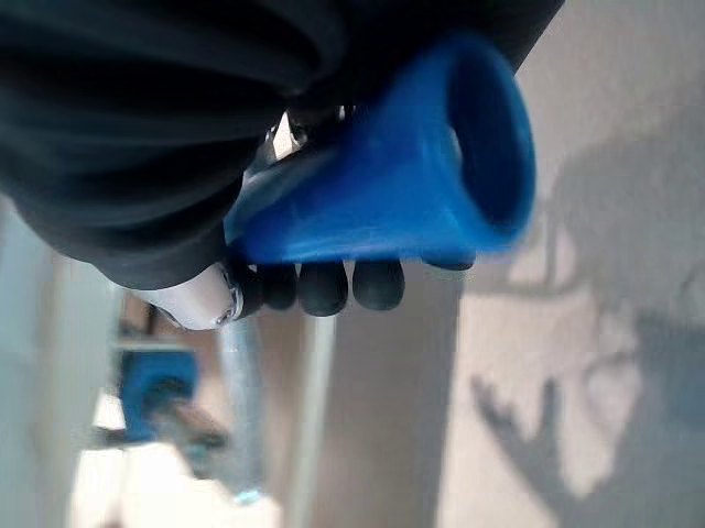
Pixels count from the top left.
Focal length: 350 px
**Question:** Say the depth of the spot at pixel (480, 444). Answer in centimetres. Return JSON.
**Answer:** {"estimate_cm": 46.2}

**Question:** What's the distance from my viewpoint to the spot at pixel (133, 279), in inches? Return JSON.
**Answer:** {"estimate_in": 3.3}

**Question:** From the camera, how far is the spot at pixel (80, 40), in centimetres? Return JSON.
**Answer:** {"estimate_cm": 3.7}

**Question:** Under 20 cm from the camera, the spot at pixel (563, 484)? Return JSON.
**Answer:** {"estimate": false}

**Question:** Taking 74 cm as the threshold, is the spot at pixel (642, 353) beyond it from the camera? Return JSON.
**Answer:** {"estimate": false}

